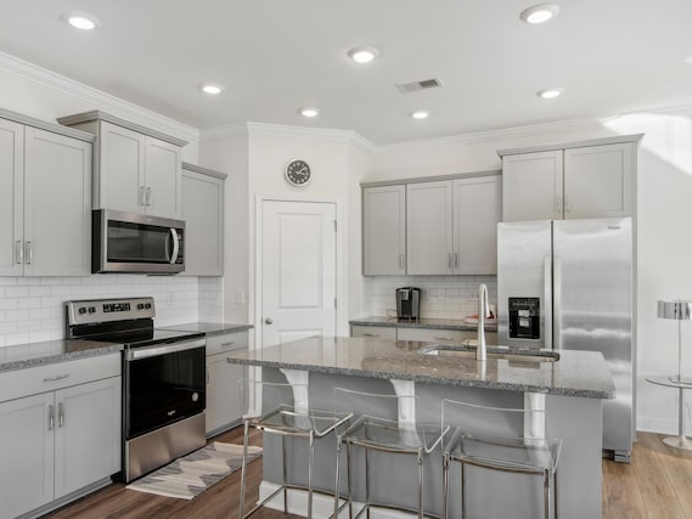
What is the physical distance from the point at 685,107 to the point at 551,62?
1.72m

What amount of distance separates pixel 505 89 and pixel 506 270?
1394 mm

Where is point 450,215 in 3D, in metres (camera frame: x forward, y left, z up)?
(4.90, -1.00, 0.42)

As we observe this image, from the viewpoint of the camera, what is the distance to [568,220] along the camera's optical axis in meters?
3.97

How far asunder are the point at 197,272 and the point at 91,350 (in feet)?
4.84

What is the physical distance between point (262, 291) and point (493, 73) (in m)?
2.64

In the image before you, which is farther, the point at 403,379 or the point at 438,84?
the point at 438,84

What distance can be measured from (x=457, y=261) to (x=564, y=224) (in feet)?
3.75

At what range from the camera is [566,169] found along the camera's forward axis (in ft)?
14.1

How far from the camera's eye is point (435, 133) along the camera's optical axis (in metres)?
5.06

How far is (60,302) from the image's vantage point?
138 inches

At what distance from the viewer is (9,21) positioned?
2728mm

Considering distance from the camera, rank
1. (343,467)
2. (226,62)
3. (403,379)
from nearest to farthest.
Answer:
(403,379), (343,467), (226,62)

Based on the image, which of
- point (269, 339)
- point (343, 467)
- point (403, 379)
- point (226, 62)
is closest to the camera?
point (403, 379)

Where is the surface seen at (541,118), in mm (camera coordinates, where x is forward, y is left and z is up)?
(4596, -1744, 1258)

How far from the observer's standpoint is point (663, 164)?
4.37m

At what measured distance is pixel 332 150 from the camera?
196 inches

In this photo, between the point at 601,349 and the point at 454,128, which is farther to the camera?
the point at 454,128

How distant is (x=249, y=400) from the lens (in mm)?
4682

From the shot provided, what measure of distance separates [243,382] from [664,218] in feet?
12.4

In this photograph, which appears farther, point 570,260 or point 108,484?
point 570,260

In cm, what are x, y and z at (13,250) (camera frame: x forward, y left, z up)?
(295, 195, 5)

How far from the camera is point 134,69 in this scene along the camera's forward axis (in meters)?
3.40
